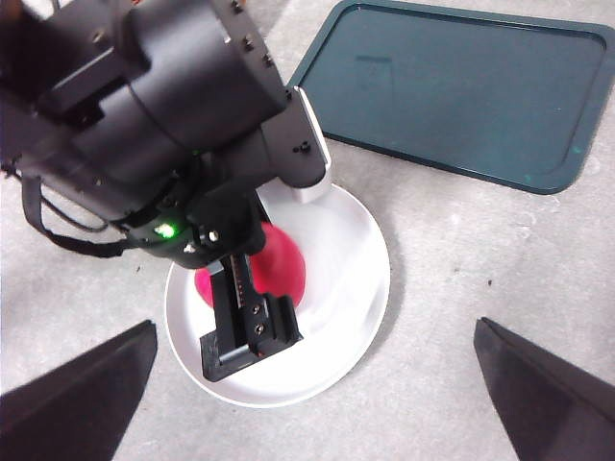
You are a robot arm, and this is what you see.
Among the dark green tray at 453,87 and the plate at 356,288, the end effector's fingertips are closer to the plate.
The tomato at 281,262 lies at roughly 30.0 cm from the camera.
Lining my fingers up with the tomato at 281,262 takes a sideways move of 2.4 cm to the left.
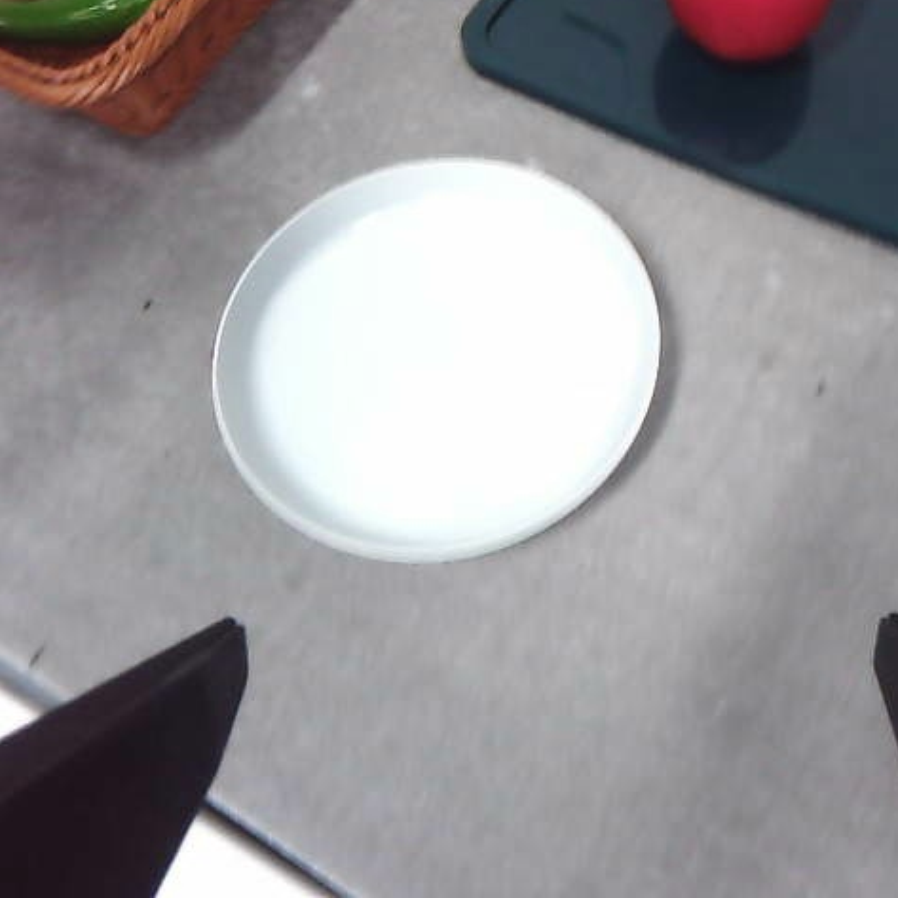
The white plate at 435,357 lies at roughly 36.7 cm from the camera.
Lining my fingers up with the white plate takes a sideways move of 5.4 cm to the left.
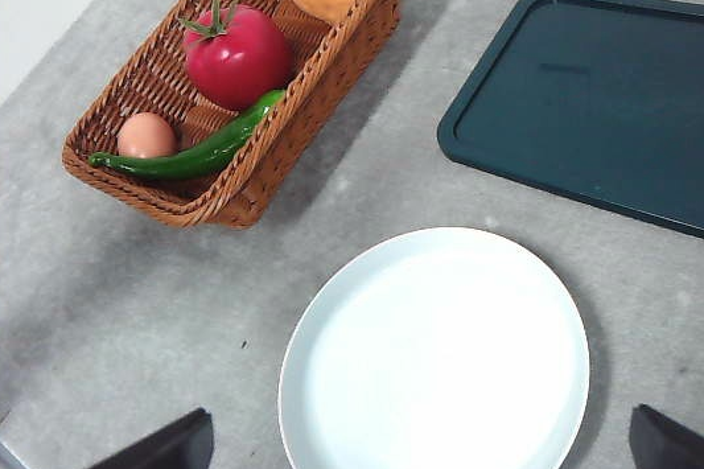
The green chili pepper lies at roughly 46.1 cm from the camera.
Lining my fingers up with the wicker basket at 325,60 takes a sideways move of 6.8 cm to the left.
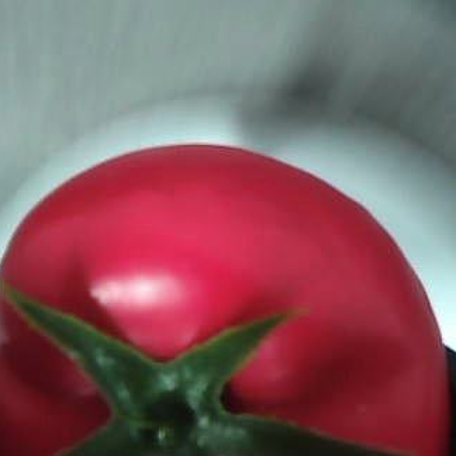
The tomato at 211,328 lies at roughly 7.4 cm from the camera.
